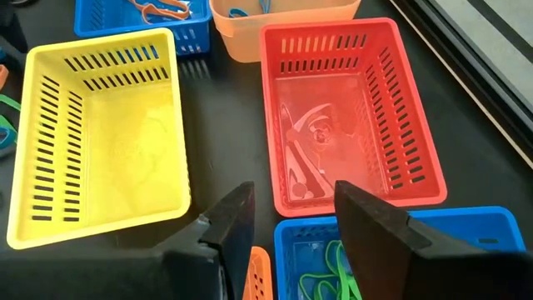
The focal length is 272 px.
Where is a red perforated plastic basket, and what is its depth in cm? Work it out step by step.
Pixel: (399, 108)
Opposite edges: (266, 122), (423, 108)
Apparent span = sqrt((423 - 266)**2 + (122 - 108)**2) = 158 px
True span ~ 11.5 cm
Distance from the camera = focal length * true span / apparent span = 272 * 11.5 / 158 = 19.8 cm
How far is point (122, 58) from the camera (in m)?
0.23
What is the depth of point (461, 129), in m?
0.25
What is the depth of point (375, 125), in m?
0.25
